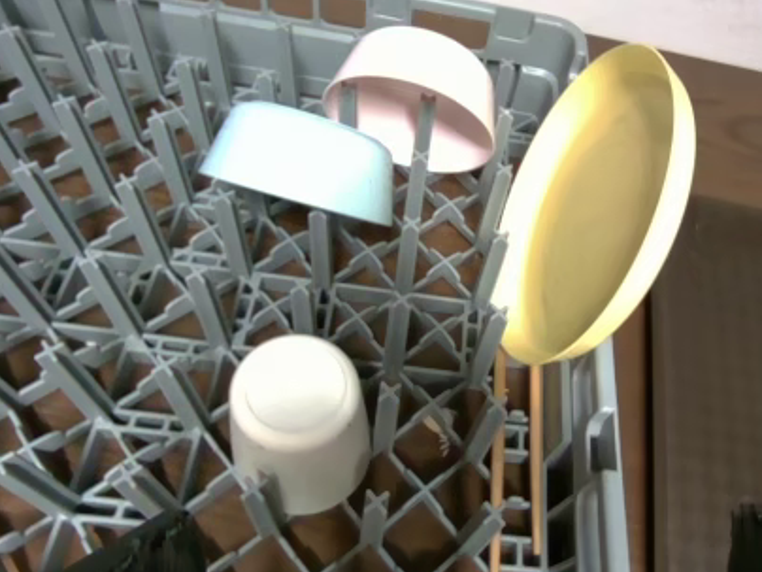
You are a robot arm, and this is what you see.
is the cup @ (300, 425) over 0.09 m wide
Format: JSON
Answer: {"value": false}
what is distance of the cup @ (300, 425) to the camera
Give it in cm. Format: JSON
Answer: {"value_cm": 26.3}
